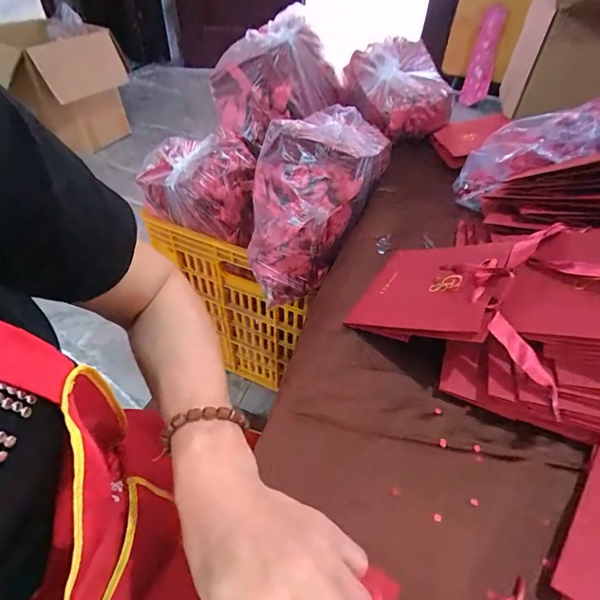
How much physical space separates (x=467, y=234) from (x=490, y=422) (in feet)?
0.84

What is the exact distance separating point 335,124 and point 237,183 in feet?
0.61

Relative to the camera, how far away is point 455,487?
311mm

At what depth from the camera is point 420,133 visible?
0.69 m

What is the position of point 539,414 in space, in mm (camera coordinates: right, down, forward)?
(199, 95, 325)

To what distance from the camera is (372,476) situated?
333mm

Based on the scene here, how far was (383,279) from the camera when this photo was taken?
0.45 meters

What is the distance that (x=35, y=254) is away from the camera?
0.706 feet

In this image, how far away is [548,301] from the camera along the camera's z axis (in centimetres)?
34.4

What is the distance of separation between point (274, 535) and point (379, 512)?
163 millimetres

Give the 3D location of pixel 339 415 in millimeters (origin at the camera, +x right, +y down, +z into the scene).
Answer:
(35, 103, 348)

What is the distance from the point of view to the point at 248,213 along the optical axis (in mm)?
694

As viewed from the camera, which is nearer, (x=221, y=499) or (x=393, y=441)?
(x=221, y=499)

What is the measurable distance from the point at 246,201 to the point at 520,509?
568mm

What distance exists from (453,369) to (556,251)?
0.532ft

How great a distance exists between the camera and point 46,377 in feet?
0.63

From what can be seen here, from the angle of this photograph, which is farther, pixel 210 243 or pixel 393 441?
pixel 210 243

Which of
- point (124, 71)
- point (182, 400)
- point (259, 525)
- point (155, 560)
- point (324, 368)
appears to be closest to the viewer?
point (259, 525)

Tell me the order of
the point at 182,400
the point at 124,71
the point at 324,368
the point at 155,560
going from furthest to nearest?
the point at 124,71 > the point at 324,368 > the point at 155,560 > the point at 182,400

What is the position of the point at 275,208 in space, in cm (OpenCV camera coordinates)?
(-3.6, -13.5, 57.4)

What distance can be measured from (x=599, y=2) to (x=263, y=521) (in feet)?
3.05

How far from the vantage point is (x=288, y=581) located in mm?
181

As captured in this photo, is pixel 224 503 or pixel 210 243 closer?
pixel 224 503
